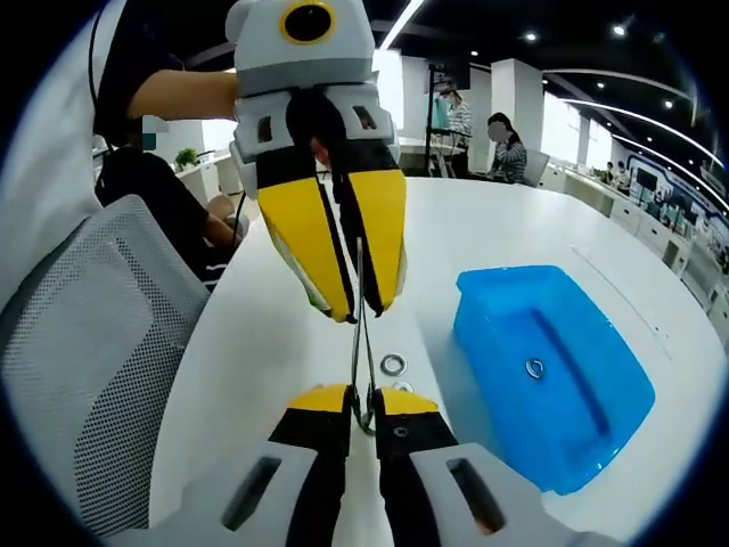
I want to know how far the white worktop at (268, 343) is from the camera. Around 7.2 inches.
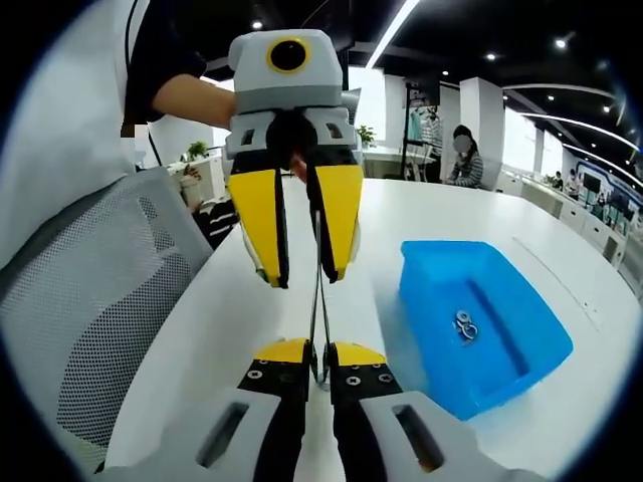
I want to know how far the spot at (387, 115) is from the camera. Around 143.2 inches.
